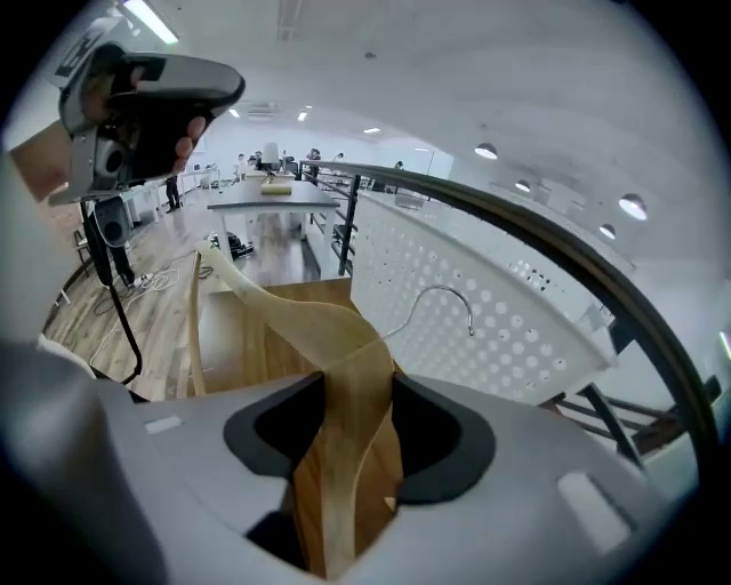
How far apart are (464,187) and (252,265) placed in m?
1.87

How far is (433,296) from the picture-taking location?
0.18 metres

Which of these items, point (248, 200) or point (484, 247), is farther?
point (248, 200)

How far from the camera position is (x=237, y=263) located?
63.12 inches

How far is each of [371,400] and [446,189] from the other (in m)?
0.65

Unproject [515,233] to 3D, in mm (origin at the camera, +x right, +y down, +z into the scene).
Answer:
(402, -141, 348)

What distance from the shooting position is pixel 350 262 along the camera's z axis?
4.777ft

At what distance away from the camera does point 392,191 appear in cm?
457.6

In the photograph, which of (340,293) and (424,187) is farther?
(424,187)

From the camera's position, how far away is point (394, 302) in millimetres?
244

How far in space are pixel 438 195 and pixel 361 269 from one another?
467 mm

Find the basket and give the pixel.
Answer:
[480, 310]

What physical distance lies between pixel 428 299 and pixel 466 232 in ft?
0.85

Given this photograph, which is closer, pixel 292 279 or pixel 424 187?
pixel 424 187

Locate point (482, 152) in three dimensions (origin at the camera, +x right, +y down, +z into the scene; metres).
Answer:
(2.622, -2.918, 2.676)

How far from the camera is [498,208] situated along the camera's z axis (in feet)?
1.21

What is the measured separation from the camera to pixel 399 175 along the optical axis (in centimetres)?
68.4

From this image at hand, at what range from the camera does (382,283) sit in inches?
10.25
